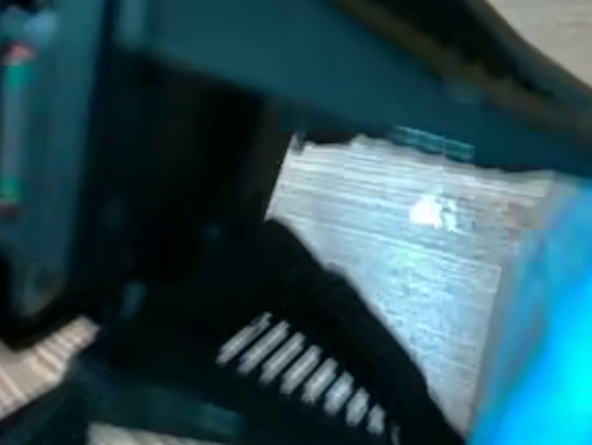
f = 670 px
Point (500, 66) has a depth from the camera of 10.3 centimetres.
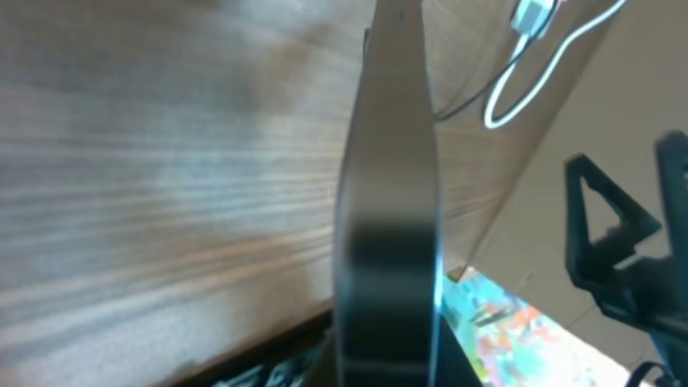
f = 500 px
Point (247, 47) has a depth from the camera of 24.6 centimetres.
